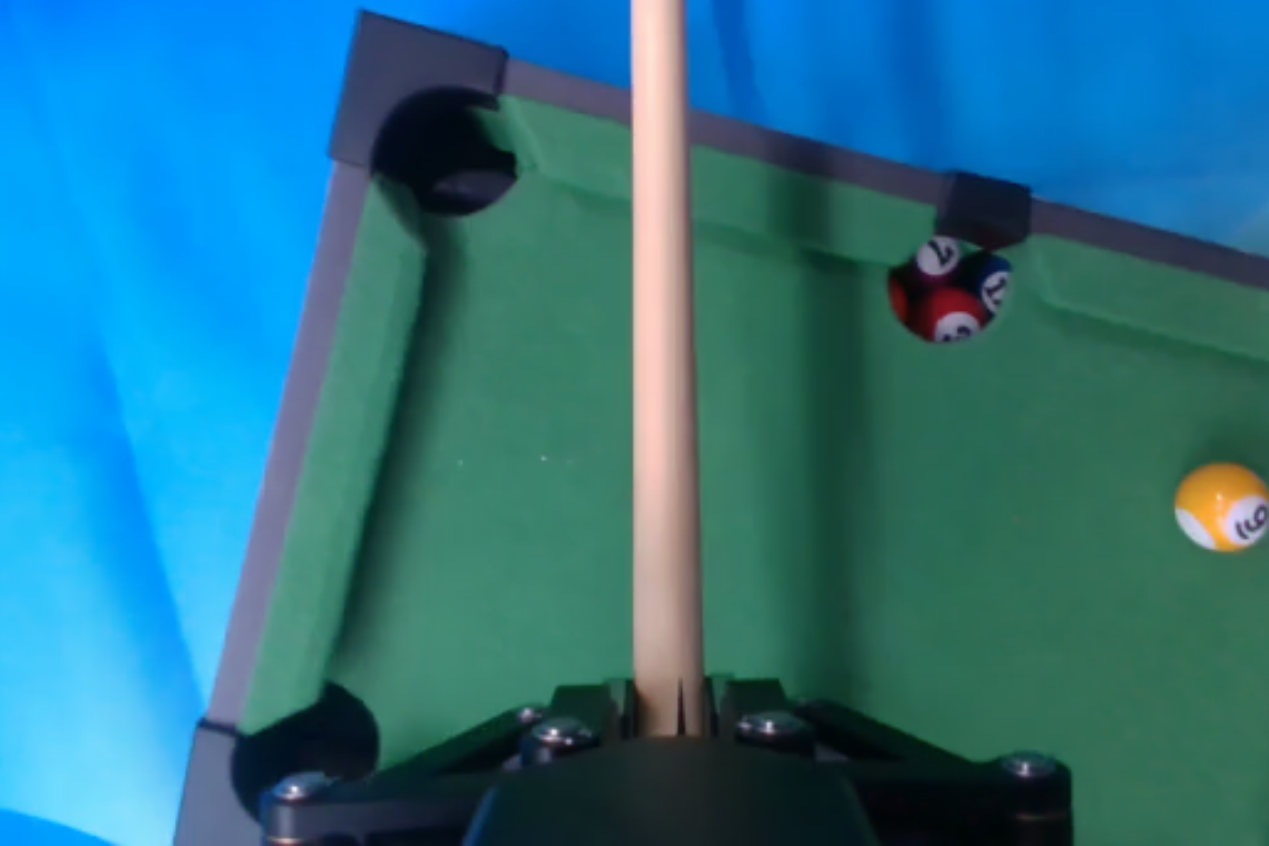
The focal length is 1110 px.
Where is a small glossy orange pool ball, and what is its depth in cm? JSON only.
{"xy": [1228, 510], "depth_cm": 31.5}
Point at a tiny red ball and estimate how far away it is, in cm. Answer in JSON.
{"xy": [953, 300], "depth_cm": 35.2}
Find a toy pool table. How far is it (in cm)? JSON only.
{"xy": [805, 572], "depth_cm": 33.3}
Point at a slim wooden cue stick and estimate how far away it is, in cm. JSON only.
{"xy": [659, 327], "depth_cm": 18.5}
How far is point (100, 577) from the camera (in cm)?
37.0
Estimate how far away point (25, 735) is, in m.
0.38
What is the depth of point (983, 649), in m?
0.34
